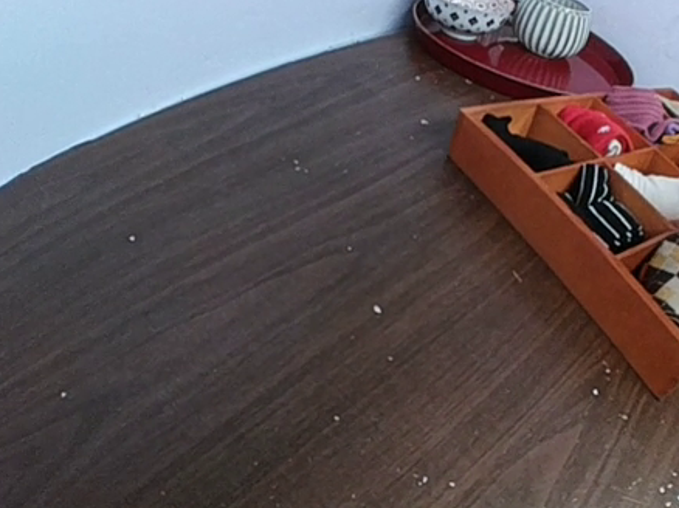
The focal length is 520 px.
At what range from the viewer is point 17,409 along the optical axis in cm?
26.0

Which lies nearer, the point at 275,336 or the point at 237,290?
the point at 275,336

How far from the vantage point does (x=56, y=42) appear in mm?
360

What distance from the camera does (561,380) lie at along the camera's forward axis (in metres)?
0.30

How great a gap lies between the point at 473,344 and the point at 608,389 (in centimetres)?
9.6

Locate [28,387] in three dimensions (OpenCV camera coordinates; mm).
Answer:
(-189, 75, 270)

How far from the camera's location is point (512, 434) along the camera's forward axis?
10.82 inches

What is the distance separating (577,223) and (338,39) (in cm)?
38.6

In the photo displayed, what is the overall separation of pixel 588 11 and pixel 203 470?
2.160 feet

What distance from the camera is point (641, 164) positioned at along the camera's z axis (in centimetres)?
41.6

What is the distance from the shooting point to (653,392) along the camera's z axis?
29.7 centimetres

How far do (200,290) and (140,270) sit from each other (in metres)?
0.05

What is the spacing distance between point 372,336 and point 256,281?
0.08 metres

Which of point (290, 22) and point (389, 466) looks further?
point (290, 22)

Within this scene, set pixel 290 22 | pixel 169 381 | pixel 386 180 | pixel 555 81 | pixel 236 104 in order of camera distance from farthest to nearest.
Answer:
pixel 555 81, pixel 290 22, pixel 236 104, pixel 386 180, pixel 169 381

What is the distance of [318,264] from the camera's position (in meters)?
0.35

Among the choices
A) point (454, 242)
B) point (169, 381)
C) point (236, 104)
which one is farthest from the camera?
point (236, 104)

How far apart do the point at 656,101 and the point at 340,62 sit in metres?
0.34

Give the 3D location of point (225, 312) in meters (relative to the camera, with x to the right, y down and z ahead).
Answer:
(-0.071, 0.035, 0.318)

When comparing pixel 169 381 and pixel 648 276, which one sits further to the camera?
pixel 648 276

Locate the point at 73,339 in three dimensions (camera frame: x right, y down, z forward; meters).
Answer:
(-0.167, 0.050, 0.295)

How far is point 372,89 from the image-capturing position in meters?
0.51

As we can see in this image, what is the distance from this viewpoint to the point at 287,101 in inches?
18.89
